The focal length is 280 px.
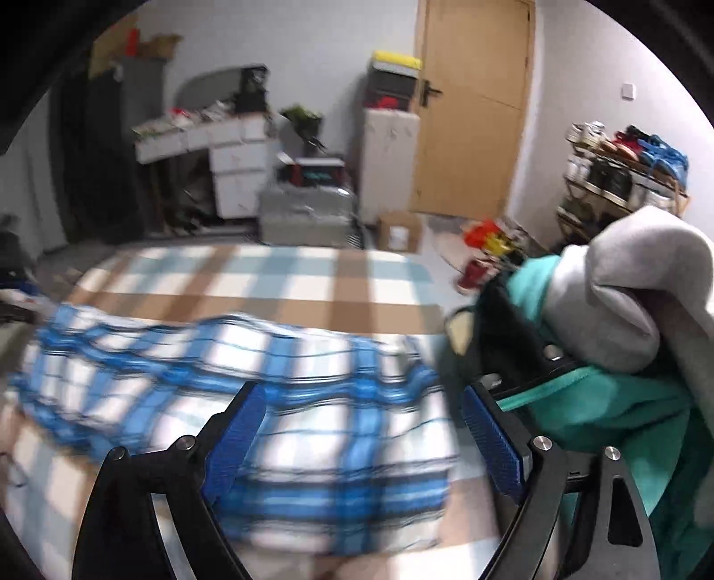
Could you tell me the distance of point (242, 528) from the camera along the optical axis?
11.9 cm

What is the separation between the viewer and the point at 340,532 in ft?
0.415

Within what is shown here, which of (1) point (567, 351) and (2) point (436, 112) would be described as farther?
(2) point (436, 112)

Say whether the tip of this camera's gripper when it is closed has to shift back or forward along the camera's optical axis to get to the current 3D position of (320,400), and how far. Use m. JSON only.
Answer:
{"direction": "forward", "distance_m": 0.070}

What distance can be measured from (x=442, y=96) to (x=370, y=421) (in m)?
1.968

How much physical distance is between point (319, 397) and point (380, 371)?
2.35 inches

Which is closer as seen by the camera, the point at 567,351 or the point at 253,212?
the point at 567,351

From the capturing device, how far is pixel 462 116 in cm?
146.0

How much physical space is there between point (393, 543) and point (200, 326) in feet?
0.848

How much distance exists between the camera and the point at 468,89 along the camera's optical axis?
1.321m

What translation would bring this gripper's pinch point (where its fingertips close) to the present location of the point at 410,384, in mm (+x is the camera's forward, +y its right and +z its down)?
(89, 35, 26)

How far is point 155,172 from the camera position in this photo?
1.229m

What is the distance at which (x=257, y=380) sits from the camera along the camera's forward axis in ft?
0.707

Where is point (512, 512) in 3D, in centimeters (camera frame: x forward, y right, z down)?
(15.5, 12.0, 16.7)

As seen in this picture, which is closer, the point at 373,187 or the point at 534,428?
the point at 534,428

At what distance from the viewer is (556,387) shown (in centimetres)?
14.8

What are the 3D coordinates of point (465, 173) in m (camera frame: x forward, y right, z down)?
(1.726, 0.711, -0.972)

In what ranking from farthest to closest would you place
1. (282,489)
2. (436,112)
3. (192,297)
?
(436,112) → (192,297) → (282,489)

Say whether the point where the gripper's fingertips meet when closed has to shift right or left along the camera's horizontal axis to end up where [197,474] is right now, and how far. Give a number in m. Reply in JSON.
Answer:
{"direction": "left", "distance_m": 0.048}

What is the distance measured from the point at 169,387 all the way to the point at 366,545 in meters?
0.182

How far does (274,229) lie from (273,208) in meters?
0.113

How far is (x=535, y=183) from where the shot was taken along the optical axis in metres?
1.517

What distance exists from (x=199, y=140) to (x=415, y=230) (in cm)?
131.3

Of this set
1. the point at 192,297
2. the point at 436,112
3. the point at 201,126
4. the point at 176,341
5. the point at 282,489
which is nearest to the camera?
the point at 282,489

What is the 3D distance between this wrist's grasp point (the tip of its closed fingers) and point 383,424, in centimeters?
7.3

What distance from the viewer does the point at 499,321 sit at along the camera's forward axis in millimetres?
216

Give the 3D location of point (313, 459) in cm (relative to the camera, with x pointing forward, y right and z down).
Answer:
(15.8, -3.4, 9.8)
